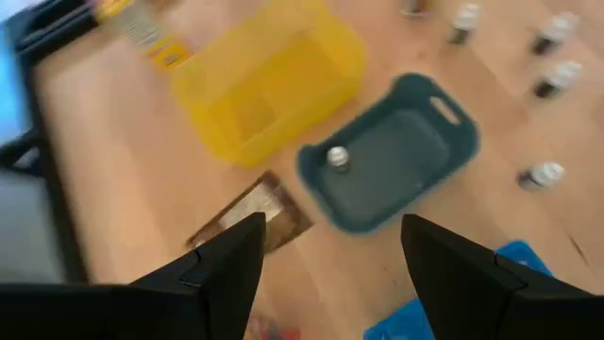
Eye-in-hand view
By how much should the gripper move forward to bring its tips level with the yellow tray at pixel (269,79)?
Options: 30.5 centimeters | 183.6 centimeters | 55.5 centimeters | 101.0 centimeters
30.5 centimeters
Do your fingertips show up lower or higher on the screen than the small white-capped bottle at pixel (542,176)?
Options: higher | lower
lower
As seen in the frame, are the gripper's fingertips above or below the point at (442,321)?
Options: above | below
above
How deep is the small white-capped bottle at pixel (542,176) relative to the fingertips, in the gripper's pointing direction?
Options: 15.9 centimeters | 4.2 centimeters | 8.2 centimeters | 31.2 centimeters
15.9 centimeters
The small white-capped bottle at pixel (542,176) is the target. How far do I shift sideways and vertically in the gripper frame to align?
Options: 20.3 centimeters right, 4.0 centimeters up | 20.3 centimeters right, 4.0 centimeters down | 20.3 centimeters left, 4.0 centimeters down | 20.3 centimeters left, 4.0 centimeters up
20.3 centimeters right, 4.0 centimeters down
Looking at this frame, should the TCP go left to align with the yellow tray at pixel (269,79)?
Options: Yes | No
Yes
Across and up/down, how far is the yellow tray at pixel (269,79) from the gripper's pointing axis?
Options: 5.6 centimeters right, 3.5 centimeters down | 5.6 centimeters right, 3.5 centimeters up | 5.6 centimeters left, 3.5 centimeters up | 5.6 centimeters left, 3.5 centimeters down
5.6 centimeters left, 3.5 centimeters up
